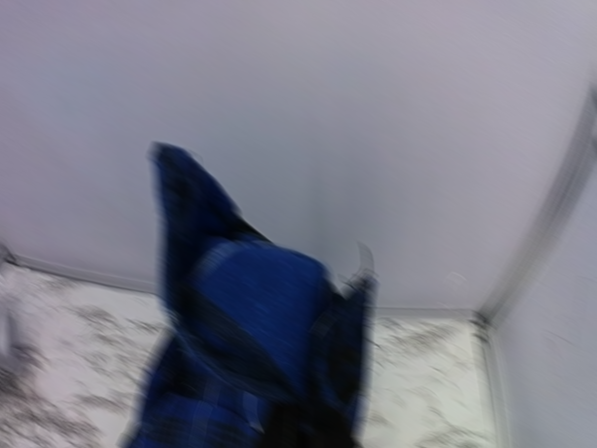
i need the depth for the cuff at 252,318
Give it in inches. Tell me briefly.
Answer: 3.0 in.
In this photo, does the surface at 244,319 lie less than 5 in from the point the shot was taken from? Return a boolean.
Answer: True
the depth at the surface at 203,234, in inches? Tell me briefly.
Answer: 3.5 in, roughly.
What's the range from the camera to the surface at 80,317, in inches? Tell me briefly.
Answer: Maybe 20.9 in.
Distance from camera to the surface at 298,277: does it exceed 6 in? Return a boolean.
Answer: False
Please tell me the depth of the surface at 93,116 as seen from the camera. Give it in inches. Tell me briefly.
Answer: Estimated at 14.6 in.
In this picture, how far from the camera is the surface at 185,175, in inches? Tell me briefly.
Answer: Close to 3.3 in.
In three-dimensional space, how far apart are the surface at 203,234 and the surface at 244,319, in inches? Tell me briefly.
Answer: approx 1.1 in
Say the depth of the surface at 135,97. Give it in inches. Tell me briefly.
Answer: Close to 13.7 in.
